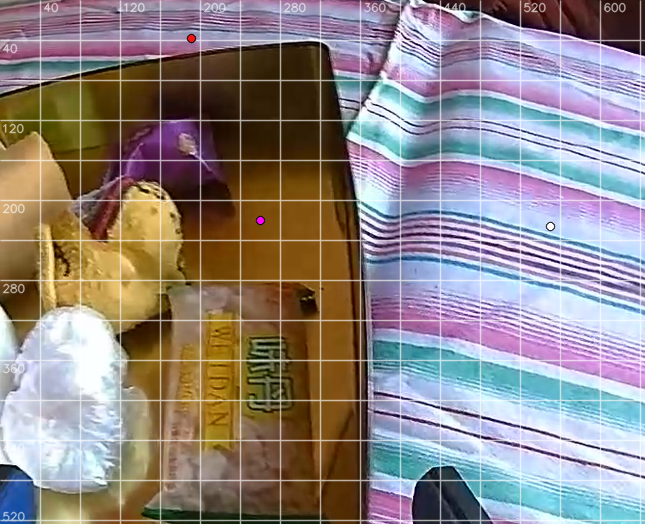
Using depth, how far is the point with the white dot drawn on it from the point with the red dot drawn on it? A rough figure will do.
Approx. 0.29 metres.
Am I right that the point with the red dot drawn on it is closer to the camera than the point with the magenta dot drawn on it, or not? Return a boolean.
False
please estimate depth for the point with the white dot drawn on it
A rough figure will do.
Approx. 0.28 metres.
